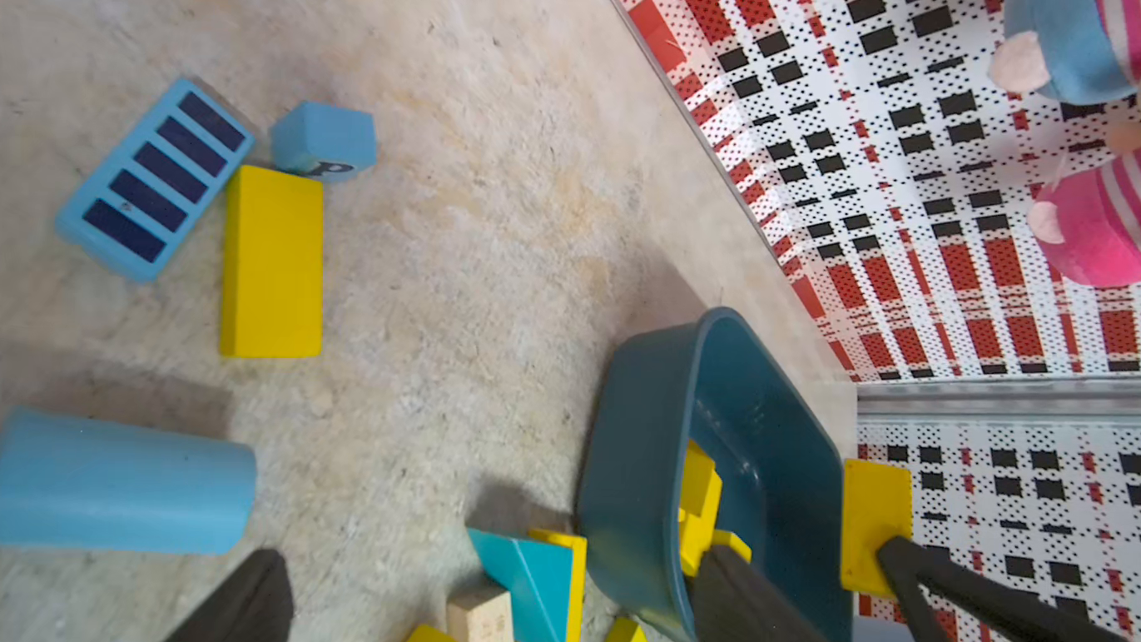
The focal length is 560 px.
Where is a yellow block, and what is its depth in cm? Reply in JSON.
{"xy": [273, 294], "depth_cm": 19.0}
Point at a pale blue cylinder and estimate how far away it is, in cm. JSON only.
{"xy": [84, 485], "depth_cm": 13.6}
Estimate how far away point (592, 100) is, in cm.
38.2
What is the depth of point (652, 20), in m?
0.488
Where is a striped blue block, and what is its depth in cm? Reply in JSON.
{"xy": [134, 211], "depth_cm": 16.5}
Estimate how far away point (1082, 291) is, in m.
0.543
